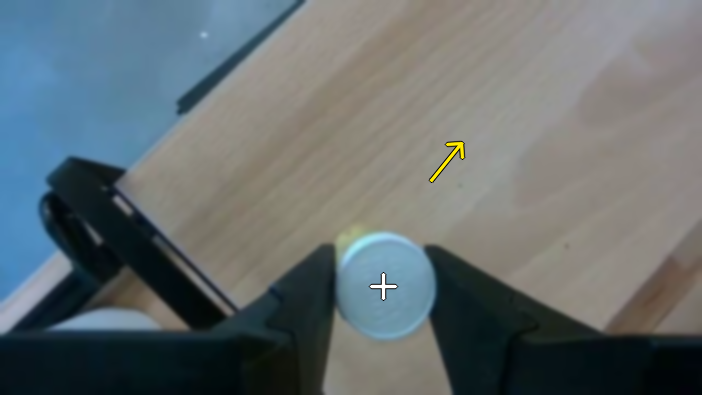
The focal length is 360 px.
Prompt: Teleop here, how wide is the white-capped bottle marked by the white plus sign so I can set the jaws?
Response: 0.025 m

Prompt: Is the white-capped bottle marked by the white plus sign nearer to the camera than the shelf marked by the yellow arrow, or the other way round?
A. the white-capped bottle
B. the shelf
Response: A

